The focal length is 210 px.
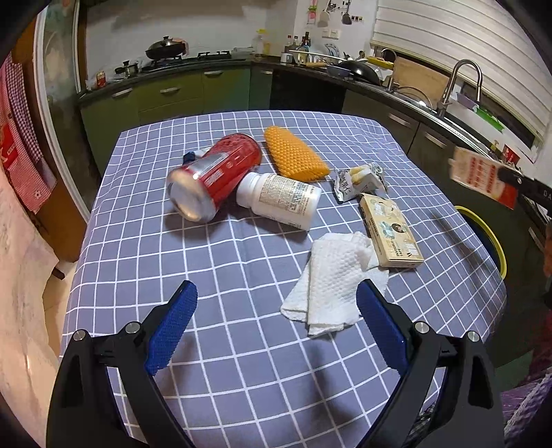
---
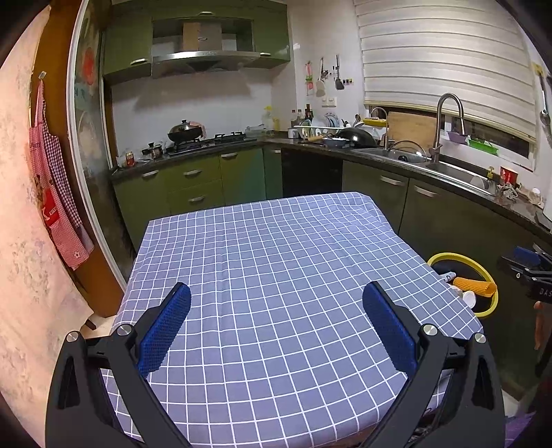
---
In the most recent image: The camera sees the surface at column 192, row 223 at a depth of 54.7 centimeters.
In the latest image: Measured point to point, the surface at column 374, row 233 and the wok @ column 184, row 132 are 162.7 centimeters apart.
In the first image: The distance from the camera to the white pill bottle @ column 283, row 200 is 20.4 centimeters.
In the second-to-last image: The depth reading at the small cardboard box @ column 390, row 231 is 21.9 centimeters.
